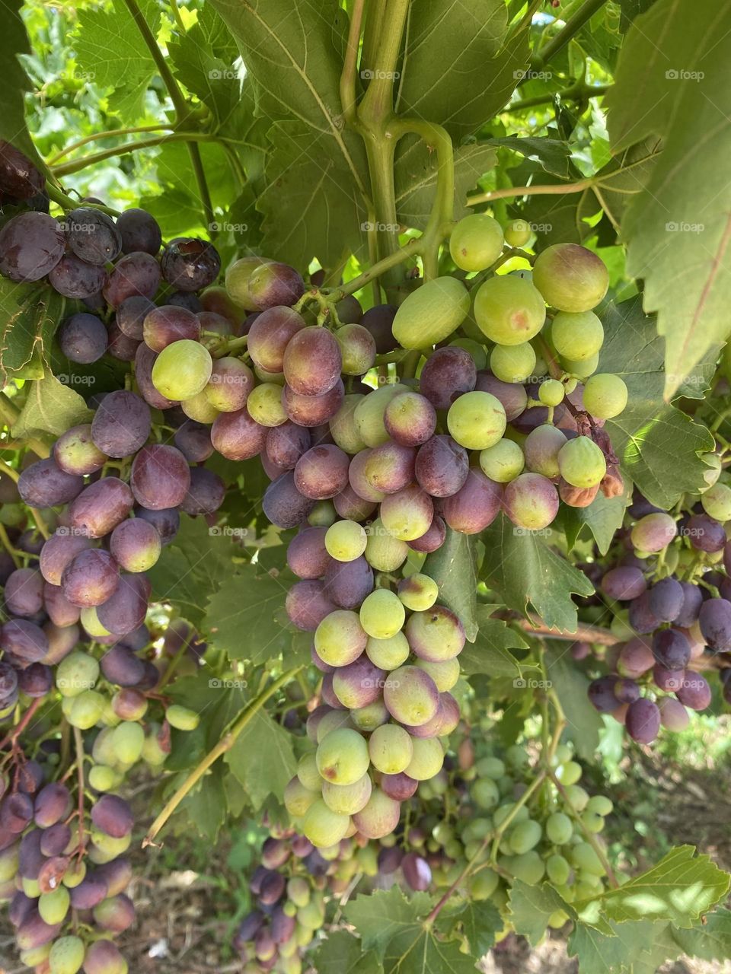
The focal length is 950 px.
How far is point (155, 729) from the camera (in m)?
0.441
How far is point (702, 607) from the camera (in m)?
0.406
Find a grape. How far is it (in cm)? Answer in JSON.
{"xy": [570, 278], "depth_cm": 28.0}
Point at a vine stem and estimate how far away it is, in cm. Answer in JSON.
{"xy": [216, 753], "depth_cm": 40.1}
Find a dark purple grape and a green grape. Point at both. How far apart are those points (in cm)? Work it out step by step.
Dark purple grape: pixel (121, 424), depth ≈ 32.0 cm
Green grape: pixel (509, 310), depth ≈ 27.3 cm
Offset across the image ≈ 12.7 cm
Depth offset = 32.0 - 27.3 = 4.7 cm
Total distance = √(offset across the image² + depth offset²) = √(12.7² + 4.7²) = 13.5 cm
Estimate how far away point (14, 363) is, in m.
0.306
